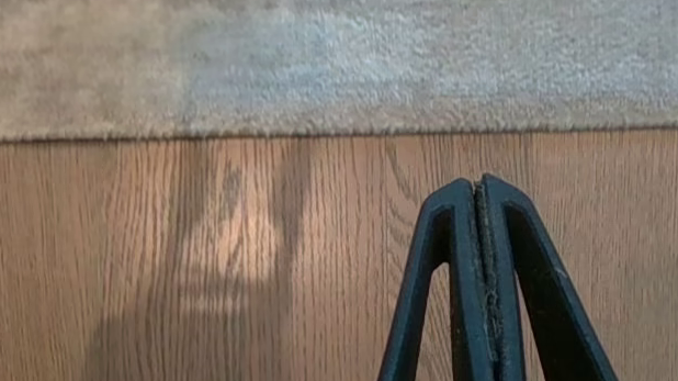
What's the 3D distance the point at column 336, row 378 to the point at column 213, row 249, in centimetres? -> approx. 15.3cm
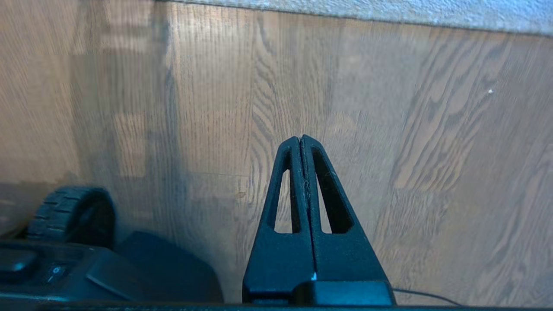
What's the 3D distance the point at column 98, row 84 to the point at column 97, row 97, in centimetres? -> approx. 2.2cm
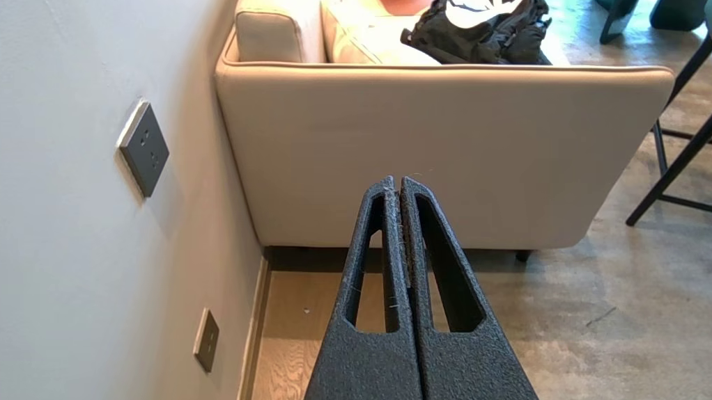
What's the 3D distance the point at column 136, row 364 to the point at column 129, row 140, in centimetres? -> approx. 26.0cm
